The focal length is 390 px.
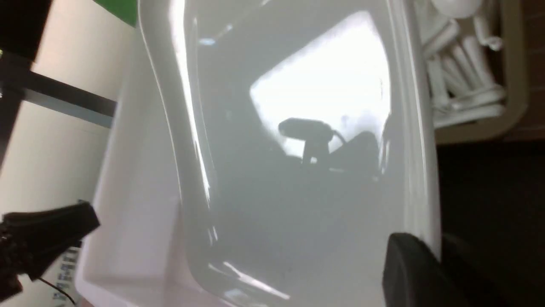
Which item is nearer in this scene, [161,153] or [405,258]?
[405,258]

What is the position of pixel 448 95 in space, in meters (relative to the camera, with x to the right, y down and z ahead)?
(0.174, -0.067, 0.402)

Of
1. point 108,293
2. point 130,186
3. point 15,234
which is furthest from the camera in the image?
point 130,186

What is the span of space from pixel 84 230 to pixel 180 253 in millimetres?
320

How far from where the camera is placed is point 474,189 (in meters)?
0.38

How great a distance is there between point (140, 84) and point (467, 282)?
70.6 cm

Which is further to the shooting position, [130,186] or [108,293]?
[130,186]

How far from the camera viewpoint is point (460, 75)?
1.305 ft

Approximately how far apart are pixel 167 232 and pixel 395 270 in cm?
69.7

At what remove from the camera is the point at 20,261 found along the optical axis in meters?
0.34

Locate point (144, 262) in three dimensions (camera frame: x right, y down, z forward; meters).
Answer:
(-0.248, 0.187, 0.710)

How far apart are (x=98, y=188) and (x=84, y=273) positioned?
0.448 feet

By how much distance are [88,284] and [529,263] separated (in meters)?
0.57

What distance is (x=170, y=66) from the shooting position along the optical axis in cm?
28.9

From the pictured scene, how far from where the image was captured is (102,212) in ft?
2.15

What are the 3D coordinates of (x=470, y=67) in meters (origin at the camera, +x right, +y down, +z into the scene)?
(0.193, -0.094, 0.394)

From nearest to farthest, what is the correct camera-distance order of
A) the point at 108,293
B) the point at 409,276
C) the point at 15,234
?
the point at 409,276
the point at 15,234
the point at 108,293

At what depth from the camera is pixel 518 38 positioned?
0.35 metres

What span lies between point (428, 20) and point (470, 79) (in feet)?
0.24

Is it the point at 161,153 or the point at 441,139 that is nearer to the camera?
the point at 441,139

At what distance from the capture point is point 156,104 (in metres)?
0.73

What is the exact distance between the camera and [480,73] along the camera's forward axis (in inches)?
15.28

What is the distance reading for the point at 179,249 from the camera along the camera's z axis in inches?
27.29
